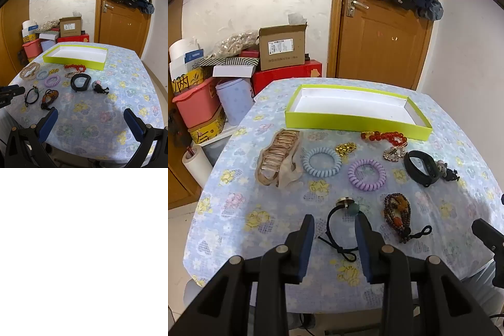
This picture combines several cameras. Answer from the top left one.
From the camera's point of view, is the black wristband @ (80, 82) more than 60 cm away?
No
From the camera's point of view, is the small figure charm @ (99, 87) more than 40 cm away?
No
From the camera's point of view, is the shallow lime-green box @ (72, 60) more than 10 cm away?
Yes
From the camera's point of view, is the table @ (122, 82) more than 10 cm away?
Yes
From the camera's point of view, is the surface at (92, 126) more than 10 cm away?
Yes
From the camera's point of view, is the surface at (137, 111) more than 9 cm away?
Yes
